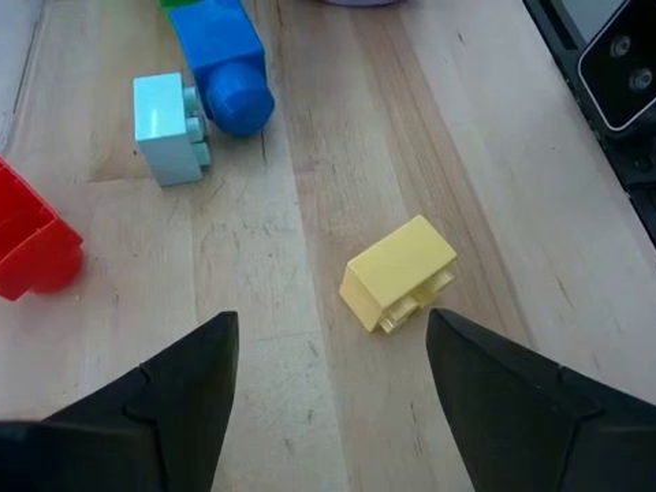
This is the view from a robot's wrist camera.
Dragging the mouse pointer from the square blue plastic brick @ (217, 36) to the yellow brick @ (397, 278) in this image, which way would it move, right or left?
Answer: right
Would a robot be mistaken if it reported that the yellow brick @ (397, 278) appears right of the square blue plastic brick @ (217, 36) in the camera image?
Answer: no
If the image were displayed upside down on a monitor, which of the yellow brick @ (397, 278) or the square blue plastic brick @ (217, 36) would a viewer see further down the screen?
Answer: the square blue plastic brick
